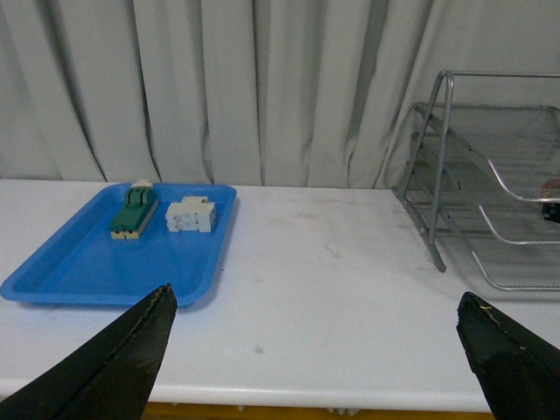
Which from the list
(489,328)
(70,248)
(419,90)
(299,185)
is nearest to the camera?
(489,328)

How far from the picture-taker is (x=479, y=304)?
90mm

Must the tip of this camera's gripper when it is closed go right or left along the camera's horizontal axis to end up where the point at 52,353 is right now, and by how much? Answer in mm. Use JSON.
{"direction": "left", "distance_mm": 267}

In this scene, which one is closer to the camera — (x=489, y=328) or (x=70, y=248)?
(x=489, y=328)

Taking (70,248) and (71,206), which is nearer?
(70,248)

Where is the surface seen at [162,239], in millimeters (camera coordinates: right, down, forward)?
(-196, 41, 584)

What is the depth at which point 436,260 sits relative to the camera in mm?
541

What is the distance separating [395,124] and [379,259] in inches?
10.93

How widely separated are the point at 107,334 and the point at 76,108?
74.6 cm

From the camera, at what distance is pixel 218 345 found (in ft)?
1.324

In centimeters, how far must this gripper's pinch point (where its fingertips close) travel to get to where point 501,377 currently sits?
5.1

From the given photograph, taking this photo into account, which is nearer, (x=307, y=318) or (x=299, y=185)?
(x=307, y=318)

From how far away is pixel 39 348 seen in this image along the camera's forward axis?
1.302 feet

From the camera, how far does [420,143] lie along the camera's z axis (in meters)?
0.619

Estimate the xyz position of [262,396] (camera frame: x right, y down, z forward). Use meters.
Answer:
(-0.018, 0.186, 0.355)

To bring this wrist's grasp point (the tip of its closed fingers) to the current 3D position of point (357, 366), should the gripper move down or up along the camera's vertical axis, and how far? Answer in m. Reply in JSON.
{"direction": "down", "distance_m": 0.146}

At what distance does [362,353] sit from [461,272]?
0.759ft

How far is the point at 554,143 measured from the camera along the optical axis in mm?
643

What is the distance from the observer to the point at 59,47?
0.616 meters

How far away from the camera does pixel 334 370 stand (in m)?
0.380

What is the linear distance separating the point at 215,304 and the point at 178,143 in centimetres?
37.4

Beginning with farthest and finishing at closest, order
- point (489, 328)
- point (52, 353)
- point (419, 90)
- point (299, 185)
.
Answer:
point (299, 185), point (419, 90), point (52, 353), point (489, 328)

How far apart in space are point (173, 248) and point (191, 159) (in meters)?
0.228

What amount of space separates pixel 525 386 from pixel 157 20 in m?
0.668

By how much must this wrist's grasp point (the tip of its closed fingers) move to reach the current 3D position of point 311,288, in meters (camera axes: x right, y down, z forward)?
(0.035, 0.082, 0.390)

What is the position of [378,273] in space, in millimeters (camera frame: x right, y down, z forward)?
(148, 87, 523)

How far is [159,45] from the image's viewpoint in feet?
1.958
